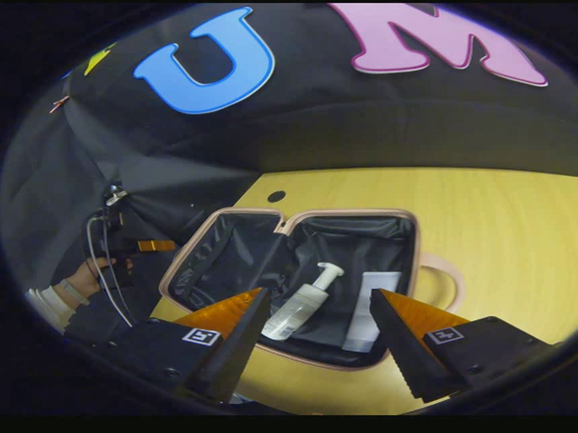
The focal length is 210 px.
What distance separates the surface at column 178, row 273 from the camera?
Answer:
395 mm
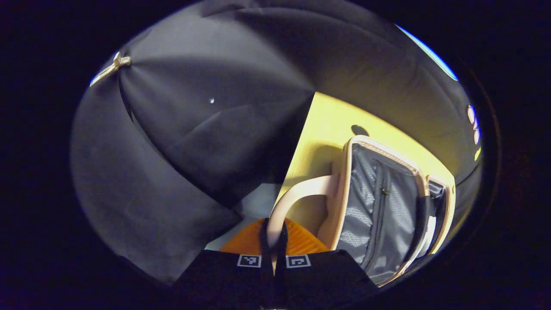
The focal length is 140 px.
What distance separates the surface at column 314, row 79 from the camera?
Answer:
380 mm
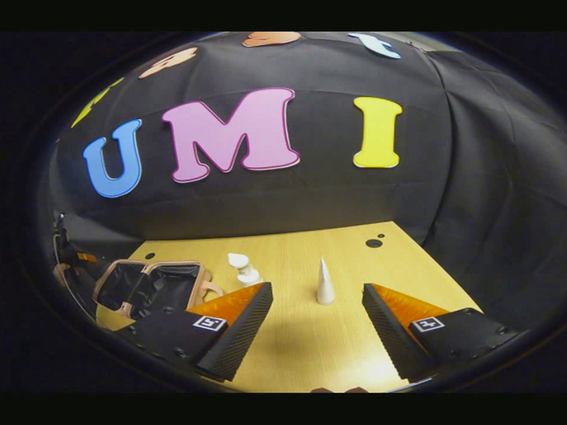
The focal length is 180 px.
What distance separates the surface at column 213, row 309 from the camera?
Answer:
93 mm
